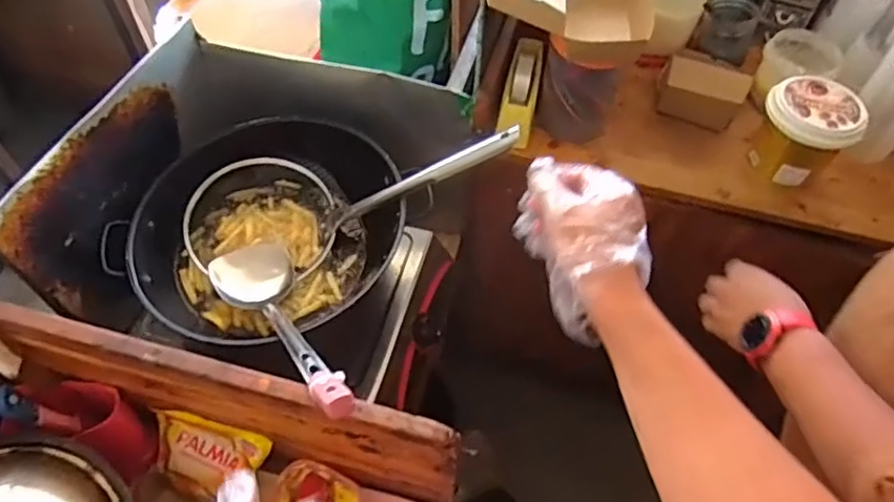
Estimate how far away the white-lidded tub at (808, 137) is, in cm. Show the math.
Edges: (757, 134), (865, 133)
True size ≈ 16.3 cm
Size in the image = √((865 - 757)² + (134 - 133)²) = 108 px
Focal length ≈ 610 px
Depth = focal length · true size / size in the image = 610 · 16.3 / 108 = 92.1 cm
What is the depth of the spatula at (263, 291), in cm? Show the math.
Edges: (251, 245), (332, 417)
True size ≈ 19.9 cm
Size in the image = √((332 - 251)² + (417 - 245)²) = 190 px
Depth = focal length · true size / size in the image = 610 · 19.9 / 190 = 63.9 cm
